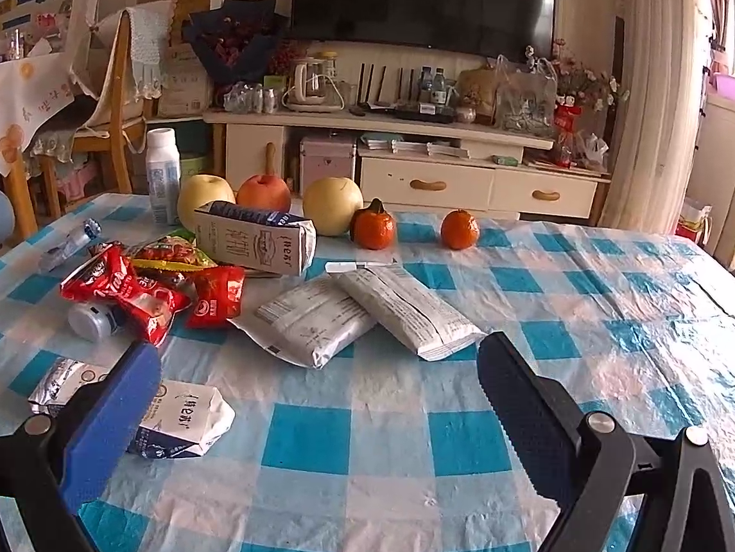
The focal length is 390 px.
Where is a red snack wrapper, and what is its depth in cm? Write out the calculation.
Pixel: (218, 286)
Endpoints: (197, 295), (240, 300)
Size in the image = √((240 - 197)² + (300 - 295)²) = 43 px
Real size ≈ 4.1 cm
Depth = focal length · real size / size in the image = 390 · 4.1 / 43 = 37.2 cm
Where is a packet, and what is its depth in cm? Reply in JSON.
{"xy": [389, 292], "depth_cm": 34.8}
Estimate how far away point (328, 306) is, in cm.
33.8
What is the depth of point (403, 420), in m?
0.25
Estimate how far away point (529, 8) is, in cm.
139.3
